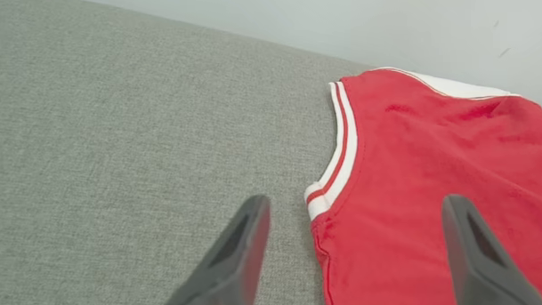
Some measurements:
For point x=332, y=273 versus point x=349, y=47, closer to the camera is point x=332, y=273.
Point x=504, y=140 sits 31 cm from the camera.
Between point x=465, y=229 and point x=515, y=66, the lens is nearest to point x=465, y=229.
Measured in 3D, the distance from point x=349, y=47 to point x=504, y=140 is 31 cm.
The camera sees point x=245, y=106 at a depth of 31 cm.
